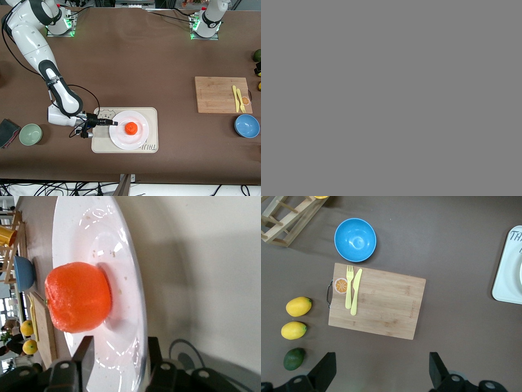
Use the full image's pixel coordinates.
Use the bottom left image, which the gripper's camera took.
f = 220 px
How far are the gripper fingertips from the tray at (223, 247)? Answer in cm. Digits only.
10.6
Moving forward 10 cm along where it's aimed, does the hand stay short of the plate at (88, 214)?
no
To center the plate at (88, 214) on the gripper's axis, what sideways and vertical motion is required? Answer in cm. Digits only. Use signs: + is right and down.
[-3.3, -10.8]
